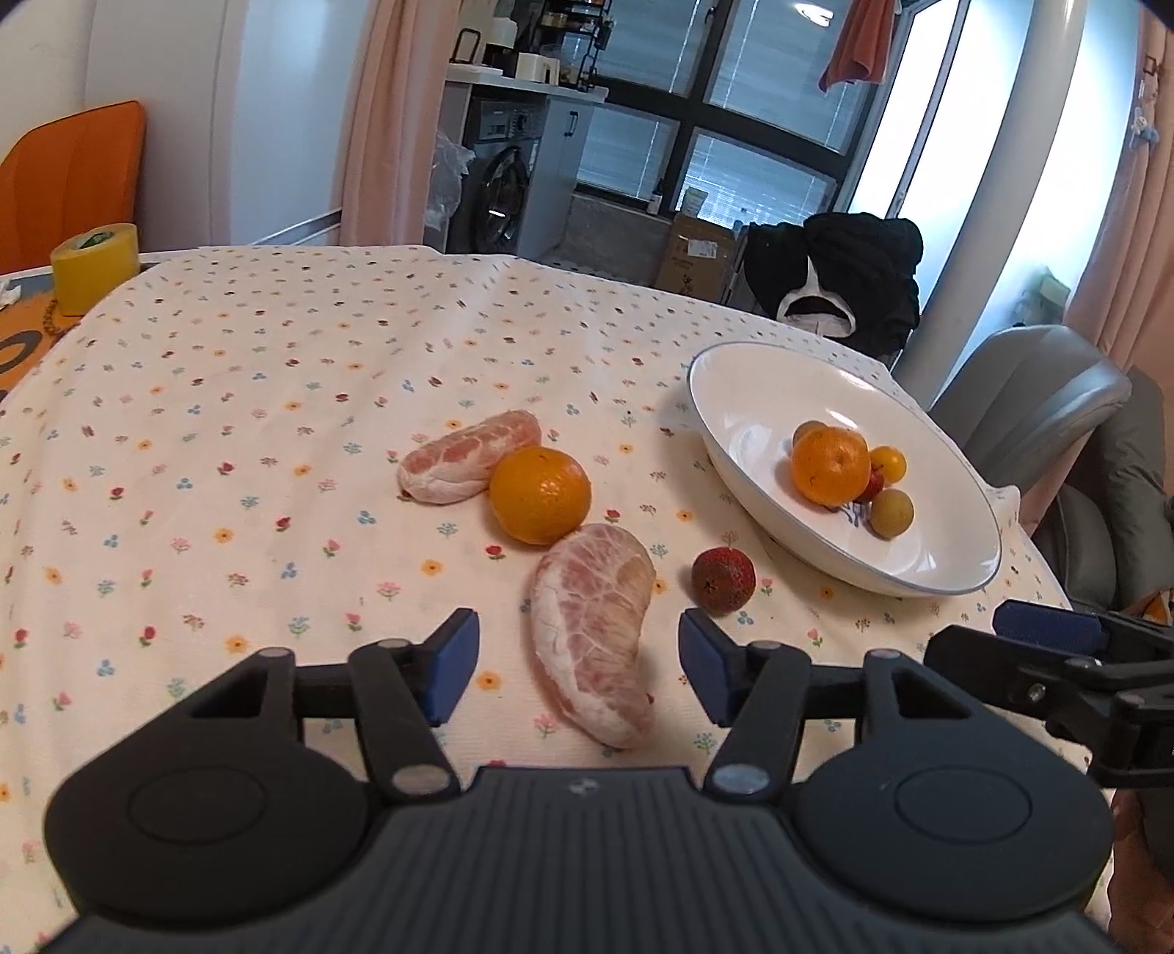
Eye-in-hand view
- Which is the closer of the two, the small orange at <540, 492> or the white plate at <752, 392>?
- The small orange
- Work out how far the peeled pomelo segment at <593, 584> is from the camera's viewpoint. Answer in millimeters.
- 184 millimeters
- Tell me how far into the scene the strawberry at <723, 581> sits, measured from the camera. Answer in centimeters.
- 20.1 centimeters
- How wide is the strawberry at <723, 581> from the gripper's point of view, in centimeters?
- 2.5 centimeters
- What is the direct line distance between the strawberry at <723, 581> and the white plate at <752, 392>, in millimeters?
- 159 millimeters
